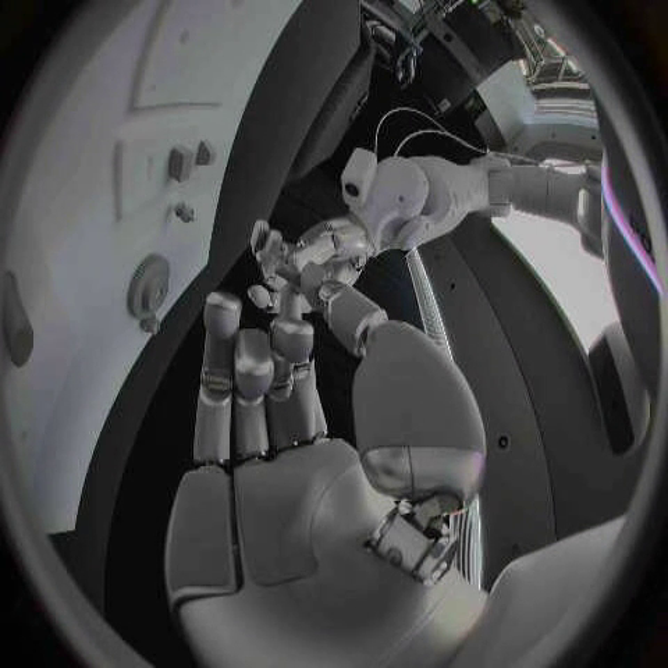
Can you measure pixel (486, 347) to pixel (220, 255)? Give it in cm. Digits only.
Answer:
224.3
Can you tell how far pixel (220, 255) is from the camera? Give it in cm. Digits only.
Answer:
35.9
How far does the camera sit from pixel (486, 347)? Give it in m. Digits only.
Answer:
1.557
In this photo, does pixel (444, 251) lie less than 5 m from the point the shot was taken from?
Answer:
Yes
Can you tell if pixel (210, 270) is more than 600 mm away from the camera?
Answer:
No
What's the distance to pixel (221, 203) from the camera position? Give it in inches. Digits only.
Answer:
9.7
